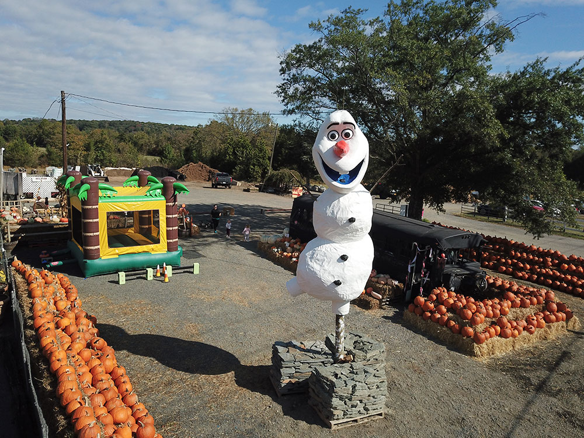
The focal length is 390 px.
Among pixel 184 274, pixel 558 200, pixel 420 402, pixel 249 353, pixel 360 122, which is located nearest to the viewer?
pixel 420 402

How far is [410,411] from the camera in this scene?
602 cm

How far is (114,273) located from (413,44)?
1457 cm

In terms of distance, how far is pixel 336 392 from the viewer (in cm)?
548

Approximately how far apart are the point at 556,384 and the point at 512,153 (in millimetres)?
10634

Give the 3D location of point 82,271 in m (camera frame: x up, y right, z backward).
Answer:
(-1.66, -6.59, -12.18)

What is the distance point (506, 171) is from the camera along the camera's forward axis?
15.2 metres

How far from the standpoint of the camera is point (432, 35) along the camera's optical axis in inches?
718

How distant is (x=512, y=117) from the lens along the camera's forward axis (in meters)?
15.5

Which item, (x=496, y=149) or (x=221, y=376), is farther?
(x=496, y=149)

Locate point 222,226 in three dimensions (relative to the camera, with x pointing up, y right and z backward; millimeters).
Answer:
(-415, -3673, -20422)

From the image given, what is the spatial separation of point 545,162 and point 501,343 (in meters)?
10.2

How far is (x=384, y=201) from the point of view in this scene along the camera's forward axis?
3669 cm

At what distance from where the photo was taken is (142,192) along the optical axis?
12844 mm

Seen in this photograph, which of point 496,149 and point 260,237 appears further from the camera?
point 260,237

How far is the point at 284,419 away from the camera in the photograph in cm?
568

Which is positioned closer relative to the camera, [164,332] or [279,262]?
[164,332]

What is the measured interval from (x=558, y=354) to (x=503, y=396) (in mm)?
2593

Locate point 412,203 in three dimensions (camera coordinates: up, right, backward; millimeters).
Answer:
(722, 5600, -18109)

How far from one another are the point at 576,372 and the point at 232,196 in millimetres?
29376

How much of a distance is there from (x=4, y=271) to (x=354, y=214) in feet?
29.0

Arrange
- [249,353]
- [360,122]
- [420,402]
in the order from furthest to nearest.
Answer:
[360,122] → [249,353] → [420,402]

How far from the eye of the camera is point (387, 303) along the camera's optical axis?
10523 millimetres
